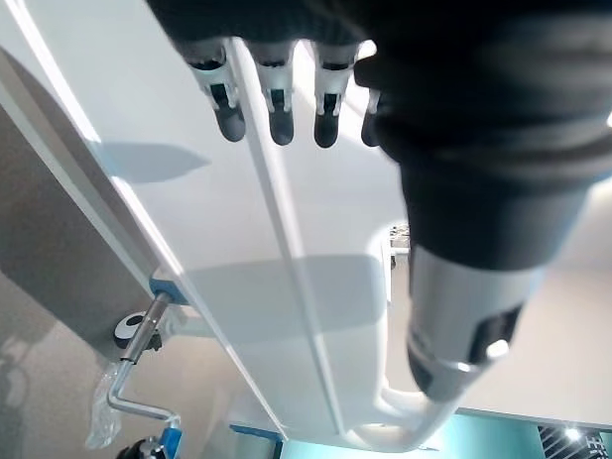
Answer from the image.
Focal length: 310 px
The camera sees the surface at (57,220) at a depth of 669 mm.
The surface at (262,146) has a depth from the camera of 203 mm.
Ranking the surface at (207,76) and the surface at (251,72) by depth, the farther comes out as the surface at (251,72).
